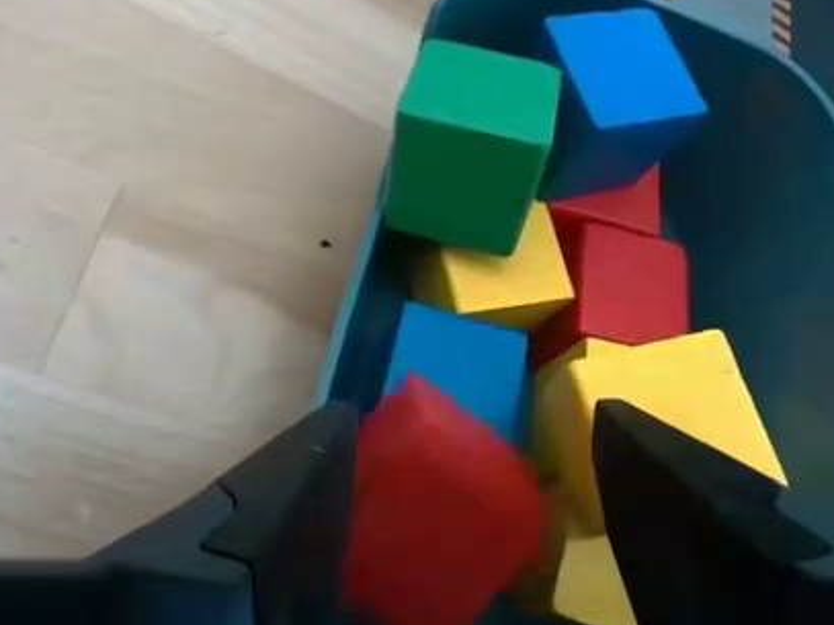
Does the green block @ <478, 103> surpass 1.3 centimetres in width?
yes

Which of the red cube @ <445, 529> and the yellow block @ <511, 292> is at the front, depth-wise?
the red cube

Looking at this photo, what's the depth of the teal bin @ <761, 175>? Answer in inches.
roughly 6.7 inches

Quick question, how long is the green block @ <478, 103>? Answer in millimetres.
roughly 40 millimetres

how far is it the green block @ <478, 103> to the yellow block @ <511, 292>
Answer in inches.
roughly 1.7 inches

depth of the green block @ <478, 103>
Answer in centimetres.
roughly 12.7 centimetres

